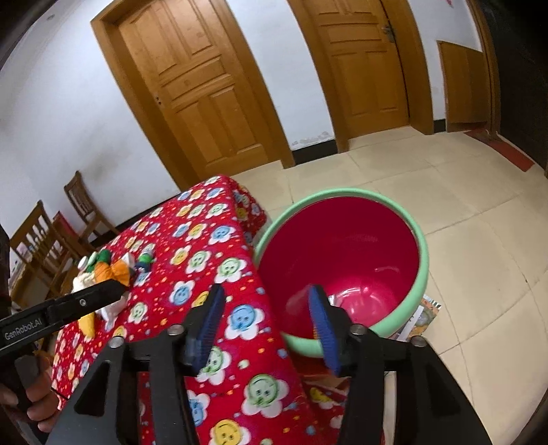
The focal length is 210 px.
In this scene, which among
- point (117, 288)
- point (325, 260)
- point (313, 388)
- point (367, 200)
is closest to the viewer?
point (117, 288)

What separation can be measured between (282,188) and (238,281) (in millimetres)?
1246

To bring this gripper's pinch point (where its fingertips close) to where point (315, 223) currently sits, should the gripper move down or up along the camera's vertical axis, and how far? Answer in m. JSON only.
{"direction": "up", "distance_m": 0.055}

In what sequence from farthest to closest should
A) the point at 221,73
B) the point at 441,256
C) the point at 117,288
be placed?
the point at 221,73
the point at 441,256
the point at 117,288

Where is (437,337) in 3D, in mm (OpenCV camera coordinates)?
(558, 341, 473)

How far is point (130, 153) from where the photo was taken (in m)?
1.402

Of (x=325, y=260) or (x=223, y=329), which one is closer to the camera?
(x=223, y=329)

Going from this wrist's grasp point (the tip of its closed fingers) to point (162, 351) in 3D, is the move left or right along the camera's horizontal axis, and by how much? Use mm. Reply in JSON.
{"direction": "left", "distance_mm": 39}

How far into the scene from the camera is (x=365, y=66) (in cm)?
118.0

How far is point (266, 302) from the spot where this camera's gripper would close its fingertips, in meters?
0.080

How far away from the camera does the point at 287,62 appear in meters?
1.034

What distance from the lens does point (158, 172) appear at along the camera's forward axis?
1.561 m

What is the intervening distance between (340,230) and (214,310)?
1.015 feet

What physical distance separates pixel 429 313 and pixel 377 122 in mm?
1779

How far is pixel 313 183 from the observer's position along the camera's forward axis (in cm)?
132.6

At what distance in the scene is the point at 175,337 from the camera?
2.71 inches

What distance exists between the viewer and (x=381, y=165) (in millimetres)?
1229

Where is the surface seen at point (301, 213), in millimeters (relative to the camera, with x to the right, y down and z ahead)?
(52, -34, 342)

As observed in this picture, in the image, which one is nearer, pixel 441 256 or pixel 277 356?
pixel 277 356

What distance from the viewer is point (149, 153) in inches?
56.22

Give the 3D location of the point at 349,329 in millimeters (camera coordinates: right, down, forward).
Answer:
(33, 39, 76)

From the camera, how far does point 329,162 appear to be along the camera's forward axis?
4.767 ft

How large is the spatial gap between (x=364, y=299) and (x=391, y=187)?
91.7 cm

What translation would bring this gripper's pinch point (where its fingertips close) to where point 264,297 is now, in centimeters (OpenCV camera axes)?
(-0.6, 2.8, 7.9)

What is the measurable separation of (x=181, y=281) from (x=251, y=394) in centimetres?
17.4

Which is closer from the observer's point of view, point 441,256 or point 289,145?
point 441,256

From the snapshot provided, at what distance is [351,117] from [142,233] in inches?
69.43
